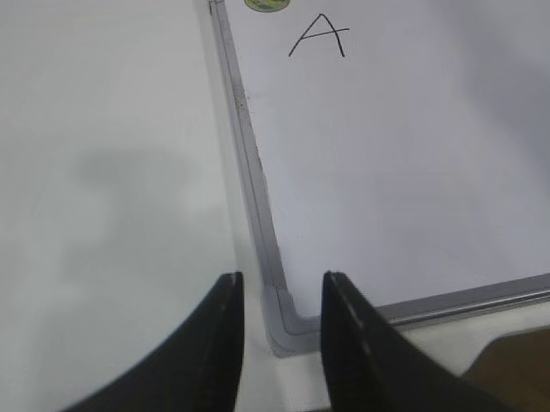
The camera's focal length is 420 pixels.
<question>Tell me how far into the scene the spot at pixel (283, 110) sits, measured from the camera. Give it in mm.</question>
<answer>433 mm</answer>
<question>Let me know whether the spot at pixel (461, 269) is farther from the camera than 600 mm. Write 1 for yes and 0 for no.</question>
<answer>0</answer>
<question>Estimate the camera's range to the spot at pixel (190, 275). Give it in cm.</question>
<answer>34 cm</answer>
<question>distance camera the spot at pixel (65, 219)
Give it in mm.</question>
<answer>362 mm</answer>
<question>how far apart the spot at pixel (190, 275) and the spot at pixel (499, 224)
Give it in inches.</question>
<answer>10 in</answer>
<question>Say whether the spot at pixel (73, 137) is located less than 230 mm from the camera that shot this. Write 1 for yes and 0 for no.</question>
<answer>0</answer>
